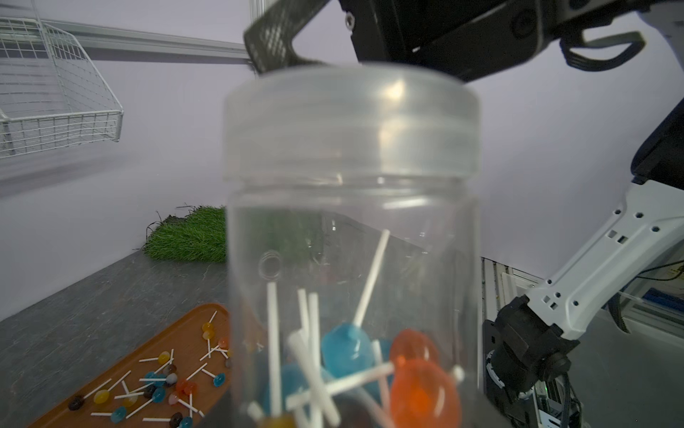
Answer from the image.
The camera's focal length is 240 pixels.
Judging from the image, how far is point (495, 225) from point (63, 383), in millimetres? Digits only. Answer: 860
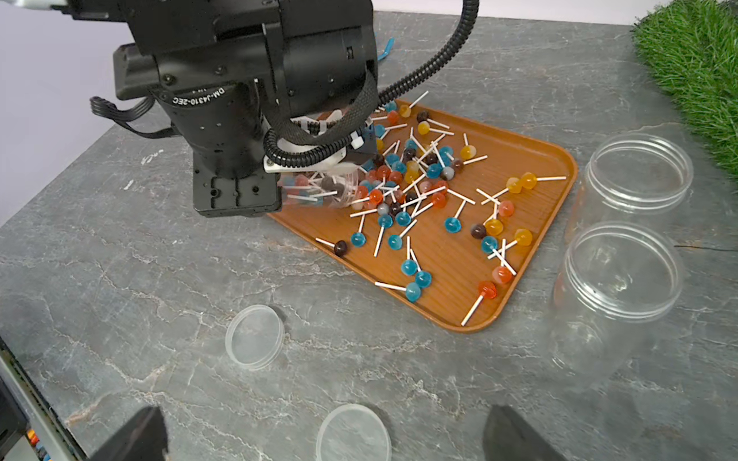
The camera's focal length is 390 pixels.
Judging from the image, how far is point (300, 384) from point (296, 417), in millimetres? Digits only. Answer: 25
